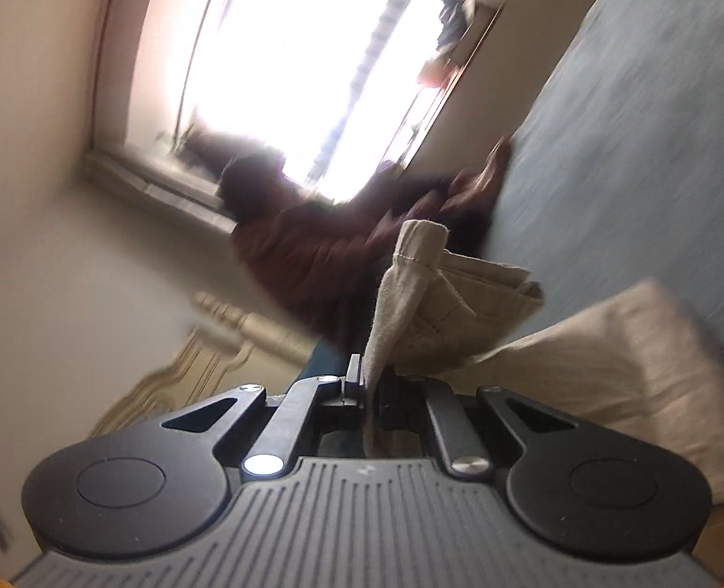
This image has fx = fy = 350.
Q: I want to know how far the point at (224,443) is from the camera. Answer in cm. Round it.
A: 7
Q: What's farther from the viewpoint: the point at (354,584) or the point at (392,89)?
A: point at (392,89)
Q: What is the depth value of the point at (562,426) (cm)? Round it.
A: 7
